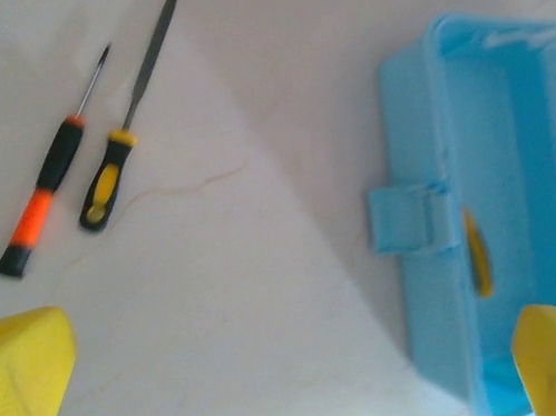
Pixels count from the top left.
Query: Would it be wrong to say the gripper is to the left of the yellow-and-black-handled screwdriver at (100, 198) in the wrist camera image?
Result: Yes.
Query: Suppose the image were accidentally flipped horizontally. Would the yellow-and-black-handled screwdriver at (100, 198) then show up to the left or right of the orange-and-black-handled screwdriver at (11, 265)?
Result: Left.
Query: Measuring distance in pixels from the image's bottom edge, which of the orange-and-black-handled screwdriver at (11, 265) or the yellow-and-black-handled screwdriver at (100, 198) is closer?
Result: The orange-and-black-handled screwdriver.
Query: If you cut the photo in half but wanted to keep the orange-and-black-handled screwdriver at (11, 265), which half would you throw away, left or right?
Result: Right.
